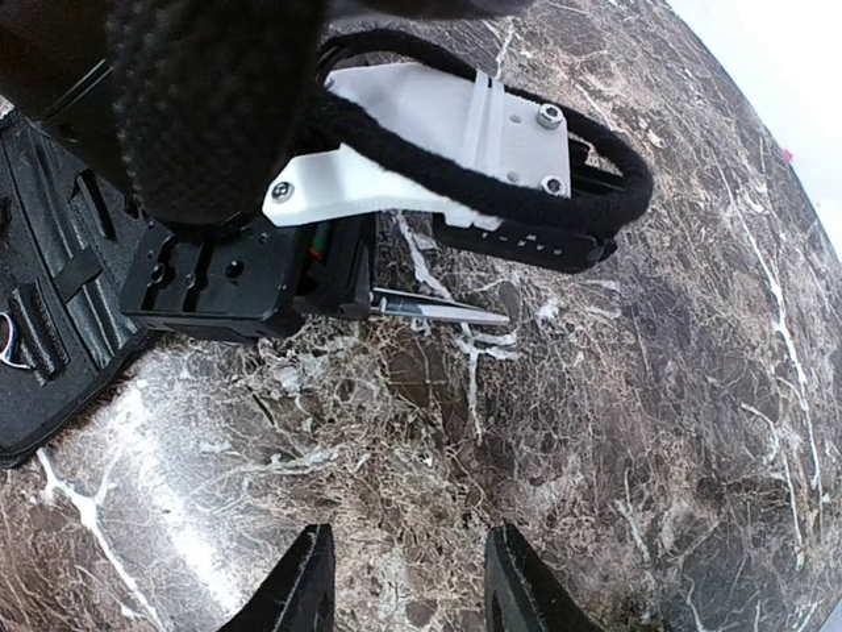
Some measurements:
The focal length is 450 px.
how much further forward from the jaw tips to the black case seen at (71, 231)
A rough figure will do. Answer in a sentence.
The axial distance from the jaws to the black case is 13 cm.
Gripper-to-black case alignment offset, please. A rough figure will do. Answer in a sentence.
To face the black case head-on, the hand should translate 18 cm left and 5 cm up.
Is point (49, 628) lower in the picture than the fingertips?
Yes.
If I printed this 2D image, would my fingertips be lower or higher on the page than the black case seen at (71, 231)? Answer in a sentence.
The fingertips are lower in the 2D image.
